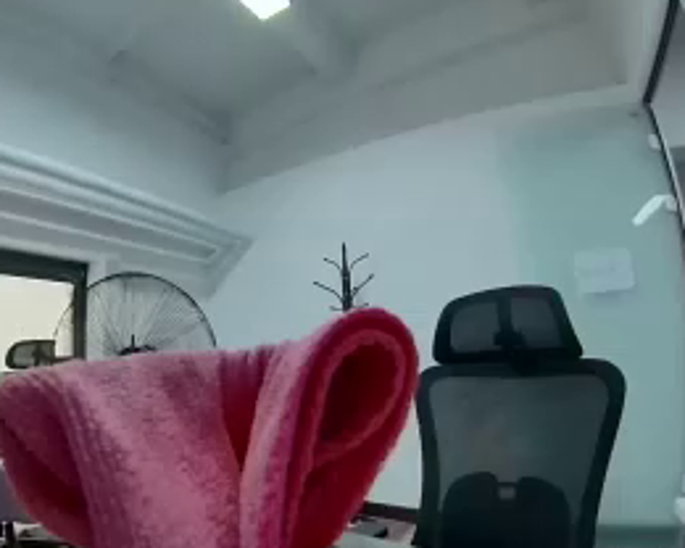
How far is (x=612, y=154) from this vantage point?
2.055 metres

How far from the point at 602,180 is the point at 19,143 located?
328.5 cm

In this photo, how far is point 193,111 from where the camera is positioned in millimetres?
3166

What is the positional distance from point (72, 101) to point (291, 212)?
1.726 m

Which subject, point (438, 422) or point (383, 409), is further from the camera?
point (438, 422)

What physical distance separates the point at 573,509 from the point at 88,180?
2517mm

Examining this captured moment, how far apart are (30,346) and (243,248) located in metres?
1.778

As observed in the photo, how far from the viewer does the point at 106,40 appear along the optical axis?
2.373 metres

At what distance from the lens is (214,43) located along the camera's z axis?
2655 mm

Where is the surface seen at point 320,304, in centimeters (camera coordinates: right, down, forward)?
(-14.9, 20.4, 271.1)

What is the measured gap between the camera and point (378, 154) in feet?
9.023

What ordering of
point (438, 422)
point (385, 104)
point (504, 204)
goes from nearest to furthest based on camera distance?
1. point (438, 422)
2. point (504, 204)
3. point (385, 104)

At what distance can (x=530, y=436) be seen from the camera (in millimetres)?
909

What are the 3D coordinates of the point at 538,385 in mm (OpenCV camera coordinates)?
(500, 265, 952)

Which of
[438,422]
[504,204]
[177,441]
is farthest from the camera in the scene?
[504,204]

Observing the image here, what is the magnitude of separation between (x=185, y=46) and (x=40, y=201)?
1.525 metres

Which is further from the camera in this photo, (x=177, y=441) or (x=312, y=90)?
(x=312, y=90)

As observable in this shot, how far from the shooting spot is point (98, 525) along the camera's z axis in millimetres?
54

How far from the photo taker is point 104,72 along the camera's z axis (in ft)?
8.022

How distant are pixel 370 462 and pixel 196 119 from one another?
3.628m

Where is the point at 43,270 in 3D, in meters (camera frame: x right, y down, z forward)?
(-1.951, -0.088, 2.173)

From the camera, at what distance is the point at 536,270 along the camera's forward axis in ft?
7.012

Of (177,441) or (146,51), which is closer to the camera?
(177,441)
